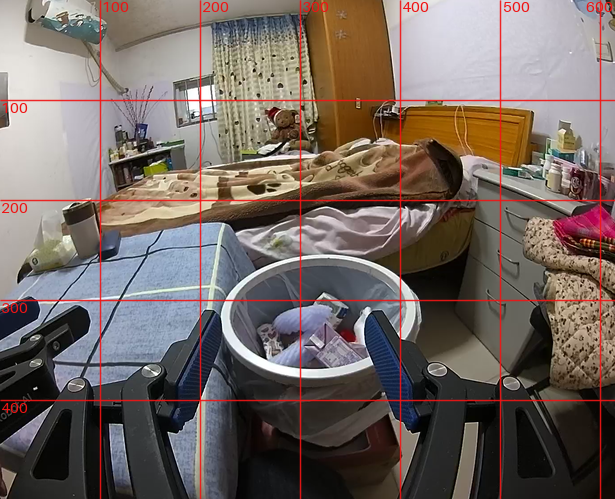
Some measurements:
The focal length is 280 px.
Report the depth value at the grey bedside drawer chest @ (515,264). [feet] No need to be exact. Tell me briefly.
Maybe 2 ft.
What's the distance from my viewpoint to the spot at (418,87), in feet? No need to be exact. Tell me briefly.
5 ft, roughly.
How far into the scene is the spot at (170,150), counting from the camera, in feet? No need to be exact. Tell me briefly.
About 7 ft.
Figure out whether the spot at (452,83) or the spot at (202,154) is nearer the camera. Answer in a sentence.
The nearer one is the spot at (452,83).
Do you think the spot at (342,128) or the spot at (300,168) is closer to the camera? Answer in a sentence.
It looks like the spot at (300,168) is nearer.
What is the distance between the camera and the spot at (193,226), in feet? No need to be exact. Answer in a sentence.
That's 2 ft.
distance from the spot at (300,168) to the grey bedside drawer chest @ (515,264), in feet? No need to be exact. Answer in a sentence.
It comes to 3 ft.
